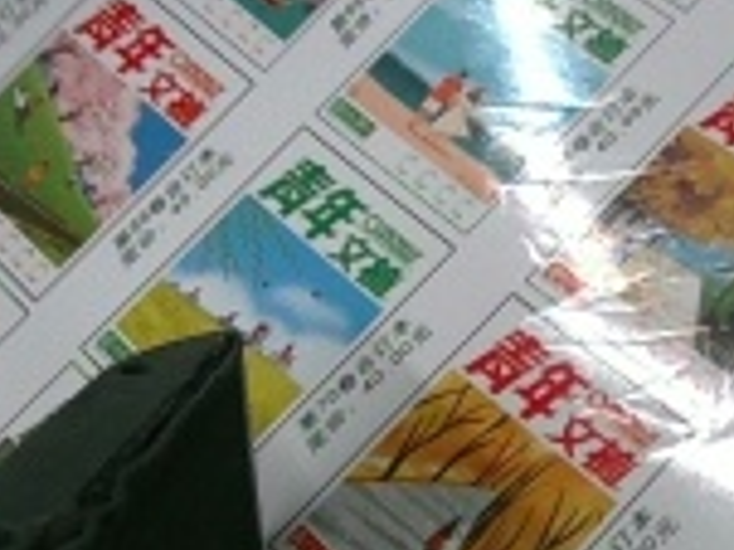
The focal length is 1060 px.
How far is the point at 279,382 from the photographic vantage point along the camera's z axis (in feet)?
0.324

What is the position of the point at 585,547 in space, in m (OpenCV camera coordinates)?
(0.017, 0.021, 0.081)

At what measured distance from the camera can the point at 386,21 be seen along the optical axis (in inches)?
4.97

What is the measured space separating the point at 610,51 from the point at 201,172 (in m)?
0.043

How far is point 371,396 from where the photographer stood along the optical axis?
0.095 m

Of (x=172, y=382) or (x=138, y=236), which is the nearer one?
(x=172, y=382)

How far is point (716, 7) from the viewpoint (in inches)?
4.02

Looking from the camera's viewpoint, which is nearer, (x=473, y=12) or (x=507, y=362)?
(x=507, y=362)

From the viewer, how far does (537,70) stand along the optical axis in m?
0.106

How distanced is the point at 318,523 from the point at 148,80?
0.186 feet

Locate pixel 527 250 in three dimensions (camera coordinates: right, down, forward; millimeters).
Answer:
(15, -2, 97)

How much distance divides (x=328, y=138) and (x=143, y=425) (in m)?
0.043

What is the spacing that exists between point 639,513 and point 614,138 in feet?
0.121

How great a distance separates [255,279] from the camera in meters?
0.105

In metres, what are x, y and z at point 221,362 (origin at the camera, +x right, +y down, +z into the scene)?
(-0.011, 0.007, 0.087)

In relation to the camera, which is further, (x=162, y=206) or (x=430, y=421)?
(x=162, y=206)

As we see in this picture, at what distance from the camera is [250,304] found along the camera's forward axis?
0.342 feet

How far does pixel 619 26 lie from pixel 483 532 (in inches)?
2.07

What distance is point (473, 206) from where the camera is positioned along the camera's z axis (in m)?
0.101

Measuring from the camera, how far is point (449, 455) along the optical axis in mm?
89
